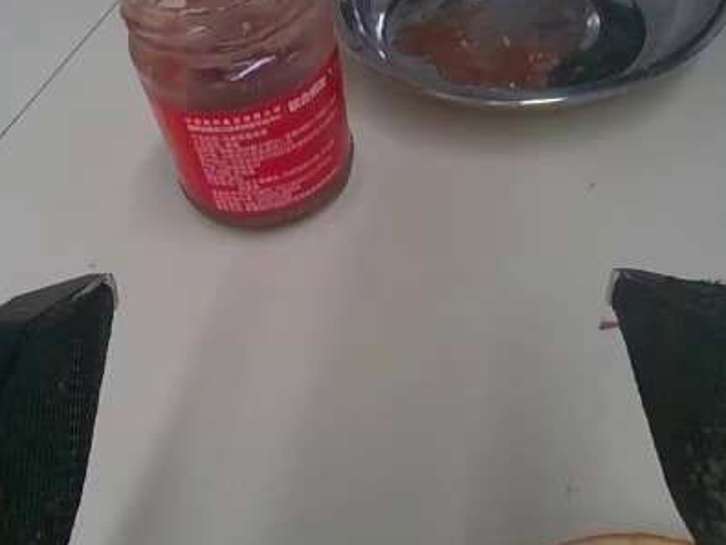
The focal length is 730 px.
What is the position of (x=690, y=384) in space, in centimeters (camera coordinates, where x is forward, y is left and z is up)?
(8.5, -3.6, -1.2)

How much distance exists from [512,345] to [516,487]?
1.49 inches

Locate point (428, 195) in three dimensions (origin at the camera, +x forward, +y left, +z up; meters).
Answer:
(0.233, -0.020, 0.024)

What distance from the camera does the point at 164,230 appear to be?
0.769 feet

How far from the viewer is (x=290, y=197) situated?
0.720 feet

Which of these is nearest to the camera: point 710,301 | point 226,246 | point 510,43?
point 710,301

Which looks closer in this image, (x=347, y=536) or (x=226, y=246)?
(x=347, y=536)

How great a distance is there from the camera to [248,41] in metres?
0.183

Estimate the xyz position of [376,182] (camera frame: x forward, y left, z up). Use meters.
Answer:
(0.238, -0.004, 0.029)

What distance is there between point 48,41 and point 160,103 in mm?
143

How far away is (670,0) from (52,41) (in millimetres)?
249

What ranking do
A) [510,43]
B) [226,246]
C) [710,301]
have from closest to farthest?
[710,301] < [226,246] < [510,43]

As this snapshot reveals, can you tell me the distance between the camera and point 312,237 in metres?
0.227

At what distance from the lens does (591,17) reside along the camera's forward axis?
27.2 centimetres

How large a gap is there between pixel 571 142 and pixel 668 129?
31 mm

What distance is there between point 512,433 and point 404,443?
26 mm

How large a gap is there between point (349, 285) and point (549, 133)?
86 mm

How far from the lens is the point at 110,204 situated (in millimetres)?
243

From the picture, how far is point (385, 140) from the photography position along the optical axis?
24.9cm

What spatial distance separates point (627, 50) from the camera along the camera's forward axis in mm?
260

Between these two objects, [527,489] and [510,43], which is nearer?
[527,489]

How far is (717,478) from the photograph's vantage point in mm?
81

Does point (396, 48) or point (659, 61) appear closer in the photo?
point (659, 61)
